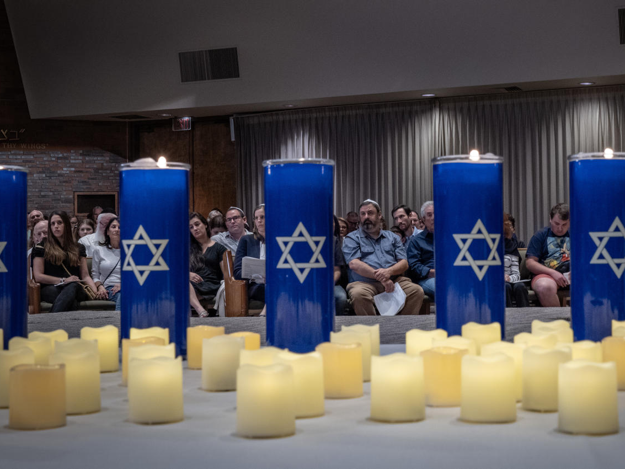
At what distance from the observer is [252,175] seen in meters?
11.5

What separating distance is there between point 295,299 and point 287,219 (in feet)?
0.46

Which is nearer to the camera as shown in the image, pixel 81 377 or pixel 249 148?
pixel 81 377

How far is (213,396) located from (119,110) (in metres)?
10.2

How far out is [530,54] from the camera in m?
8.72

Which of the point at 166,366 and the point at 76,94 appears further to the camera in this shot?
the point at 76,94

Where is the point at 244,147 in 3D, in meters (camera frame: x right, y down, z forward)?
(-1.06, -1.35, 11.59)

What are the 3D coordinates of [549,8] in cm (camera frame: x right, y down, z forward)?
(266, -254, 841)

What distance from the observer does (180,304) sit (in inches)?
56.1

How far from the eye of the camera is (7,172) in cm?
148

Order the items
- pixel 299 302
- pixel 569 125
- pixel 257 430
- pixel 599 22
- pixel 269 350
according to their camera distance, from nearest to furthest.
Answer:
1. pixel 257 430
2. pixel 269 350
3. pixel 299 302
4. pixel 599 22
5. pixel 569 125

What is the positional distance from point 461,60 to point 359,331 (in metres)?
8.18

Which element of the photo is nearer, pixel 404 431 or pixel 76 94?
pixel 404 431

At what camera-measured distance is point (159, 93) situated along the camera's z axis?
1037 centimetres

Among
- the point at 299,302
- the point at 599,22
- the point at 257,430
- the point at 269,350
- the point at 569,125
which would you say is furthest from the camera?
the point at 569,125

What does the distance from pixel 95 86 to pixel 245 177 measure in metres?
2.61

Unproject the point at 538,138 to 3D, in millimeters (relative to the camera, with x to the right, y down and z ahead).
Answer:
(3014, -1278, 9993)

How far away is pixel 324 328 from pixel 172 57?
9.15 meters

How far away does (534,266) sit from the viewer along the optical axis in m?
5.62

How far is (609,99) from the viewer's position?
962 centimetres

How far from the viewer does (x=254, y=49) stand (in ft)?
31.2

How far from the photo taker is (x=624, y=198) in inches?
53.8

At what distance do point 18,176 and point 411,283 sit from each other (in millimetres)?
4391
